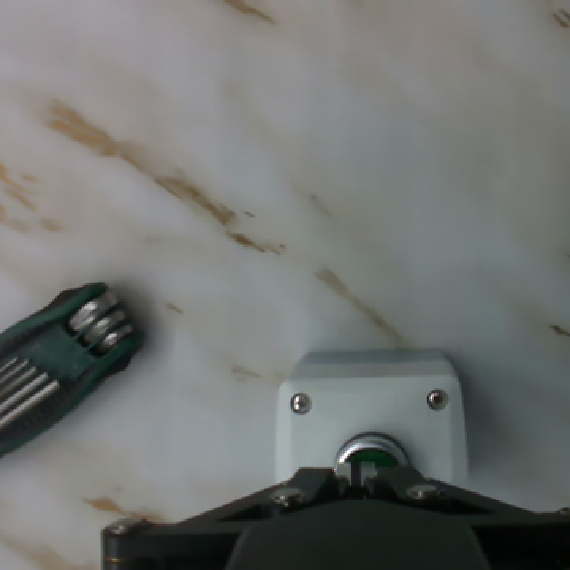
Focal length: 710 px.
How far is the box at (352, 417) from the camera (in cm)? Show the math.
Real size ≈ 6.9 cm
Opposite edges: (276, 417), (464, 417)
Size in pixels = 464 - 276 = 188 px
Depth = focal length * real size / size in pixels = 710 * 6.9 / 188 = 26.1 cm
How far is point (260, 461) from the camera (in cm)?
33.7
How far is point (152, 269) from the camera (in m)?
0.334
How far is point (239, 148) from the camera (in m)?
0.330
